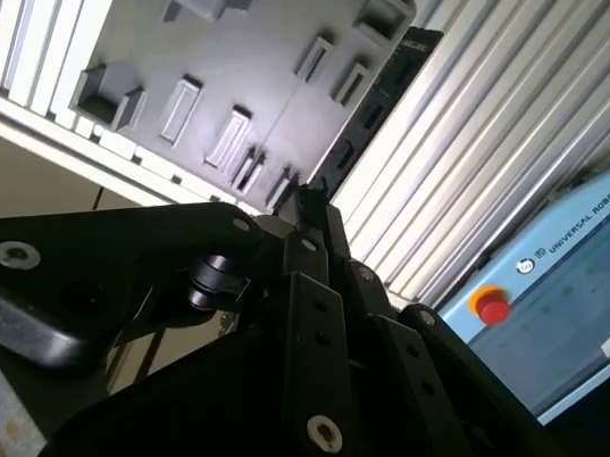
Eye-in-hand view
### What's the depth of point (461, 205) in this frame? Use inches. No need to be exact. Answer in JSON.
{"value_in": 17}

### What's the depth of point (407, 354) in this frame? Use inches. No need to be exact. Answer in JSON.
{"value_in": 3}

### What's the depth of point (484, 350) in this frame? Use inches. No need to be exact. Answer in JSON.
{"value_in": 19}

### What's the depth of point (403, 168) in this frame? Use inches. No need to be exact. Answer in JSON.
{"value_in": 17}

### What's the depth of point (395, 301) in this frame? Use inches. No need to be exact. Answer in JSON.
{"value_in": 19}

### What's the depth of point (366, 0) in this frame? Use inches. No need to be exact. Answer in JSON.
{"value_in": 14}

